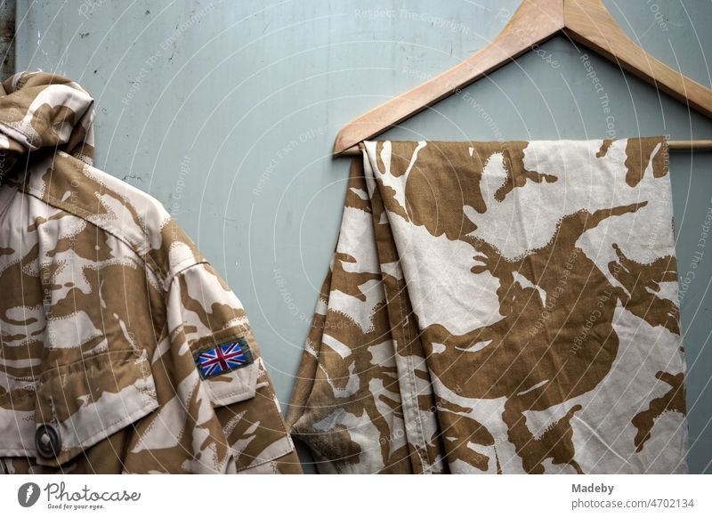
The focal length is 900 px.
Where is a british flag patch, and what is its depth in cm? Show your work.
Position in the image: (223, 358)
Edges: (198, 367), (249, 350)
Span in pixels = sqrt((249 - 198)^2 + (367 - 350)^2) = 54 px
Actual span ≈ 5.5 cm
Depth = focal length * actual span / span in pixels = 900 * 5.5 / 54 = 91.7 cm
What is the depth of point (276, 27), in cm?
99.8
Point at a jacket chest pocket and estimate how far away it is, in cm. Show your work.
Position in the image: (88, 403)
Edges: (26, 446), (149, 362)
Span in pixels = sqrt((149 - 26)^2 + (446 - 362)^2) = 149 px
Actual span ≈ 14.7 cm
Depth = focal length * actual span / span in pixels = 900 * 14.7 / 149 = 88.8 cm
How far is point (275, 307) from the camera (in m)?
1.00
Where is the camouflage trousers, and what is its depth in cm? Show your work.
Position in the image: (499, 314)
Edges: (299, 376), (673, 261)
Span in pixels = sqrt((673 - 299)^2 + (376 - 261)^2) = 391 px
Actual span ≈ 42.3 cm
Depth = focal length * actual span / span in pixels = 900 * 42.3 / 391 = 97.4 cm
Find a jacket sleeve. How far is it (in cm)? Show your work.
Position in the image: (229, 370)
Edges: (184, 269), (275, 472)
Span in pixels = sqrt((275 - 184)^2 + (472 - 269)^2) = 222 px
Actual span ≈ 22.7 cm
Depth = focal length * actual span / span in pixels = 900 * 22.7 / 222 = 92.0 cm
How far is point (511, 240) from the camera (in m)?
0.98
